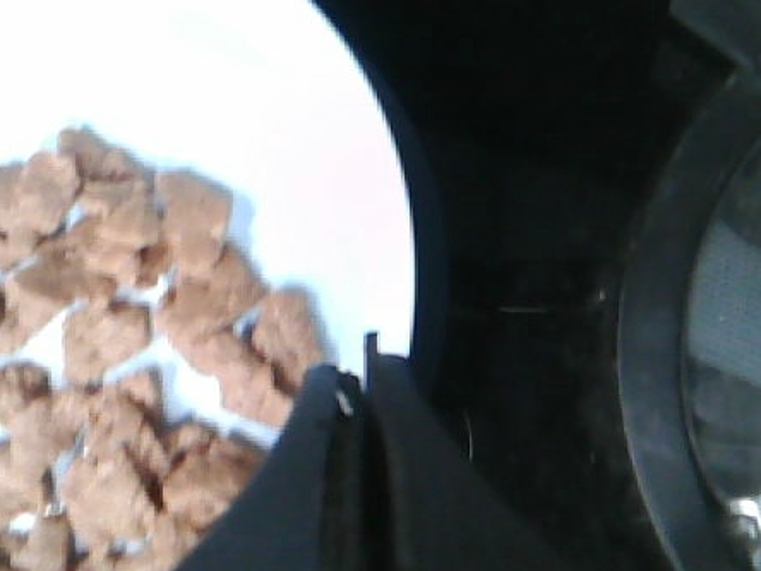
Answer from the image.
Operator: Jaw opening for the meat in millimeters? A rough figure will do.
Robot: 16mm
Operator: So how far is the plate at (144, 43) from the meat at (76, 319) in millimeters? A rough figure will do.
Robot: 71mm
